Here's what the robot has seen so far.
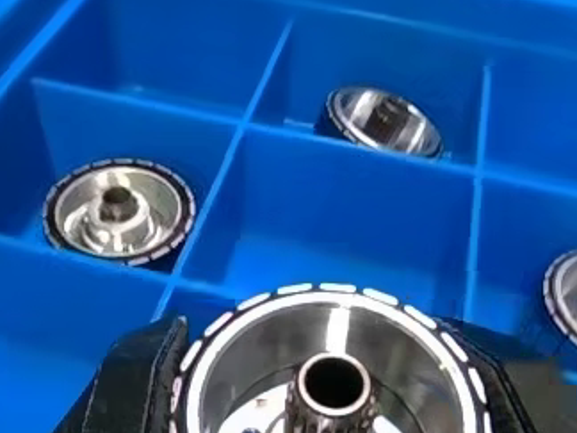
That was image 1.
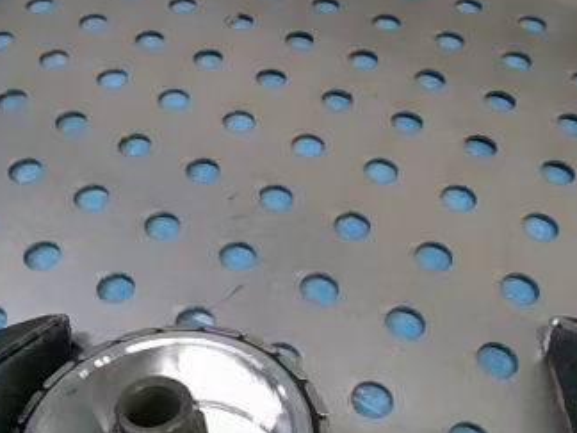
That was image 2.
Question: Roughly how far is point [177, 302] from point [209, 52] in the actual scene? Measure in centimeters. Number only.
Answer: 6.7

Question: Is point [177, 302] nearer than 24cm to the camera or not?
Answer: yep

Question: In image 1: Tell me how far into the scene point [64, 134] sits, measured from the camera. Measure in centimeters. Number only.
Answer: 16.9

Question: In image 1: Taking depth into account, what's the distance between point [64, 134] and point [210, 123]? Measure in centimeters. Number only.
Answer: 3.8

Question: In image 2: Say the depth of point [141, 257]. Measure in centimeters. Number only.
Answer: 11.8

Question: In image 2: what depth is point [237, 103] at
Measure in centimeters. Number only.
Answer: 14.5

